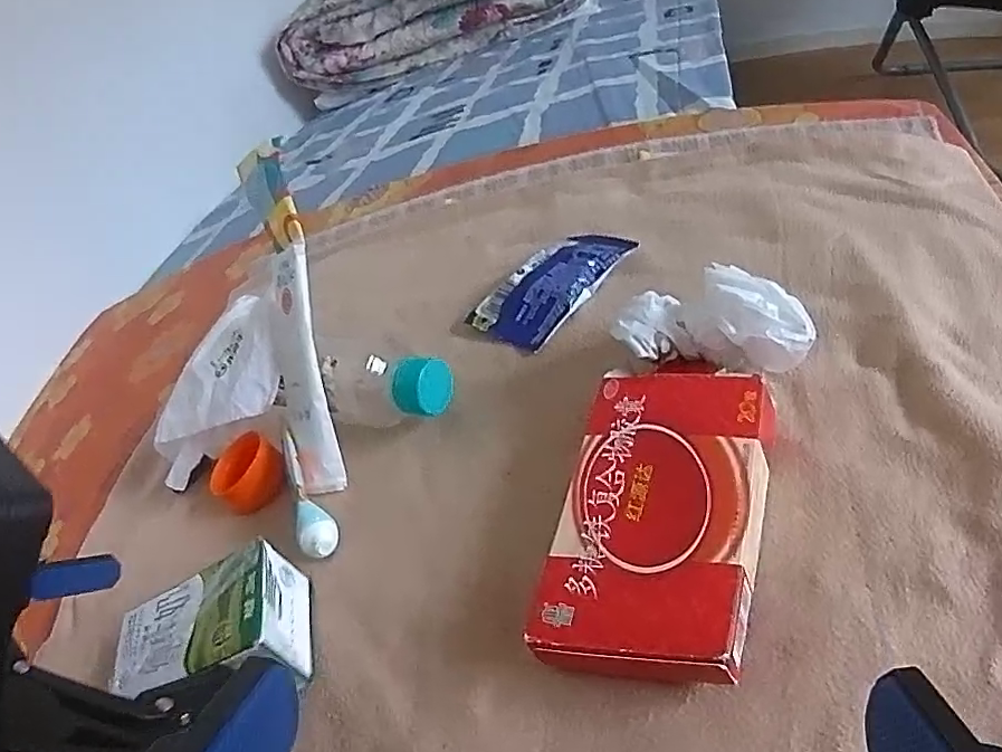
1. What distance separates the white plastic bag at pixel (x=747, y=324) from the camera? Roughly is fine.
Around 292mm
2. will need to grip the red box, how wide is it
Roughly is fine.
Around 79mm
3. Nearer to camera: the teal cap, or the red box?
The red box
